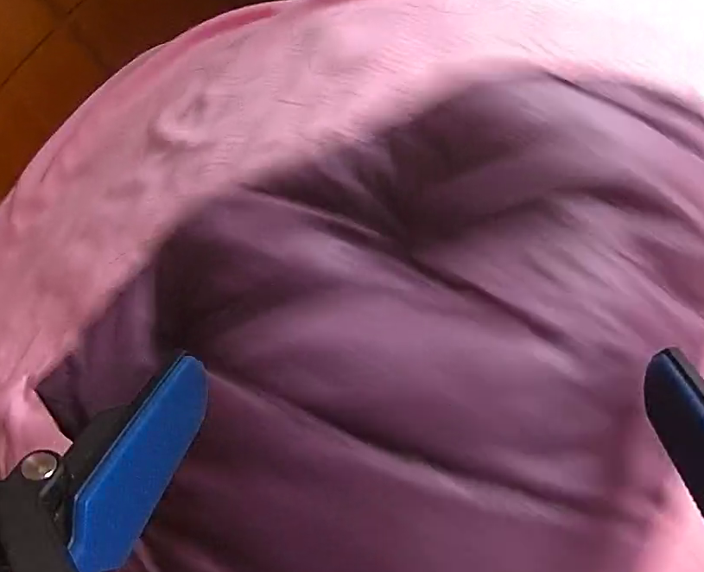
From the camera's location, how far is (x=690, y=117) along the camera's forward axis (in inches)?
9.54

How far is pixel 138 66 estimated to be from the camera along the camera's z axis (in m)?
0.72

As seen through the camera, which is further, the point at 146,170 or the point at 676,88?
the point at 146,170

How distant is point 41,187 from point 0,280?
0.17 meters

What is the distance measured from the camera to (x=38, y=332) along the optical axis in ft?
1.65

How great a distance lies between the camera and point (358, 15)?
18.96 inches

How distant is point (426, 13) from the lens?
0.43 meters

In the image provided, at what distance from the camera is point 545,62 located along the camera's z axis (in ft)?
1.05

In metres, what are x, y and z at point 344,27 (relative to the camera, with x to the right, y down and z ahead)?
(-0.012, -0.253, 0.481)

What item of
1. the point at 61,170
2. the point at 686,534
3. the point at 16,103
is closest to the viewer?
the point at 686,534

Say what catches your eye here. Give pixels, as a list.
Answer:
- jacket (424, 321)

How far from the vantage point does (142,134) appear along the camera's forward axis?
1.939 ft

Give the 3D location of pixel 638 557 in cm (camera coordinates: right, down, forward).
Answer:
(9.9, 10.5, 15.7)

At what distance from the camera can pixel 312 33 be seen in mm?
504

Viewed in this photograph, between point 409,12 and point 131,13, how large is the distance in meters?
0.87

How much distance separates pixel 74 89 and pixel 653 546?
1209mm

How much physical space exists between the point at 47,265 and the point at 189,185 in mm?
249

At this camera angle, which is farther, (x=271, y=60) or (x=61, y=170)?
(x=61, y=170)
